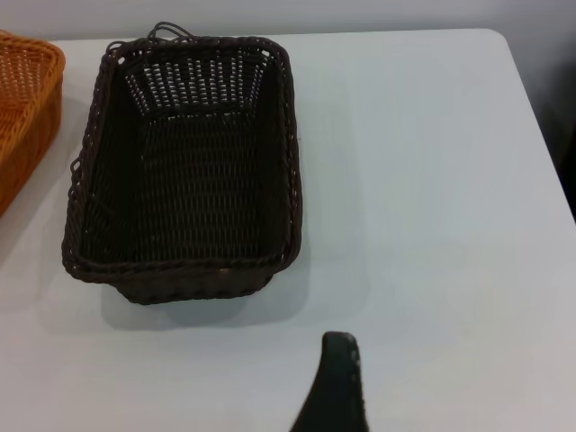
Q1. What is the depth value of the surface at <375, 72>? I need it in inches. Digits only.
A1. 28.1

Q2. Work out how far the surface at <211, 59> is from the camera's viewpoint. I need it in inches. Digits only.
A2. 24.6

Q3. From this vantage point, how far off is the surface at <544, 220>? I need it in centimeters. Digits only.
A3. 58.6

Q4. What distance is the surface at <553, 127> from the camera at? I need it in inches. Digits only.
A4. 38.1

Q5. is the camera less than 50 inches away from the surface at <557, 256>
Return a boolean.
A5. true

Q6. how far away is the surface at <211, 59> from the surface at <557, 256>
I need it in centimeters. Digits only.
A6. 42.6

